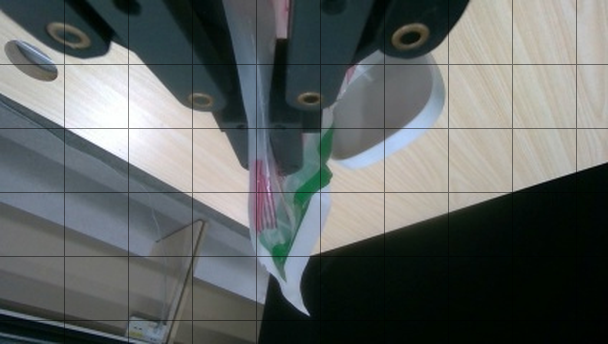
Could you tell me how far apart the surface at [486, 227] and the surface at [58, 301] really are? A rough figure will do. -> 1.61m
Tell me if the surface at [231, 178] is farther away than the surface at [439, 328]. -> No
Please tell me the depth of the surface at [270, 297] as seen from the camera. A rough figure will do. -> 1.34m
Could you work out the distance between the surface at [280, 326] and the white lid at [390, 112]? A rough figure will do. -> 1.23m
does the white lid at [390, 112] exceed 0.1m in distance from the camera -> Yes
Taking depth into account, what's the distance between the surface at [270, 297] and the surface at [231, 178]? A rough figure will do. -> 1.01m
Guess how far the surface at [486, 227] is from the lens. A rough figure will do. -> 0.77m
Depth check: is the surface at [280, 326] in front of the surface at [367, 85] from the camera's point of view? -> No
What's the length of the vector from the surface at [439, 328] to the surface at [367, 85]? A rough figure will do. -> 0.75m
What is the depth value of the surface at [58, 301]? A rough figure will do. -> 1.28m
